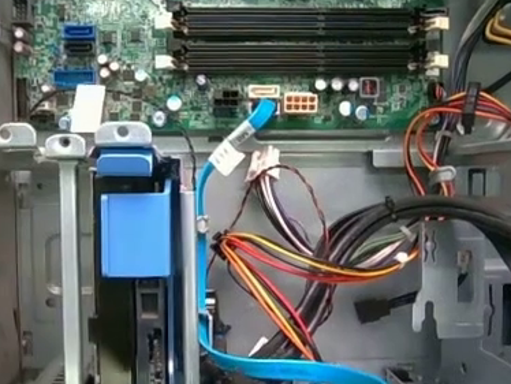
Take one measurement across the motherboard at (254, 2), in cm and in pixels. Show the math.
Real size ≈ 24.2 cm
Opposite edges: (14, 2), (443, 2)
Size in pixels = 443 - 14 = 429 px
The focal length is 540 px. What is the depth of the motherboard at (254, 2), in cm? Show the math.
Depth = focal length * real size / size in pixels = 540 * 24.2 / 429 = 30.5 cm
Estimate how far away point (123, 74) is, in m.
0.301
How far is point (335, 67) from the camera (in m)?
0.301
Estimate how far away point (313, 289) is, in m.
0.264
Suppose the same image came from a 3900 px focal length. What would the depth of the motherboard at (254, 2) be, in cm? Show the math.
Depth = focal length * real size / size in pixels = 3900 * 24.2 / 429 = 220.0 cm
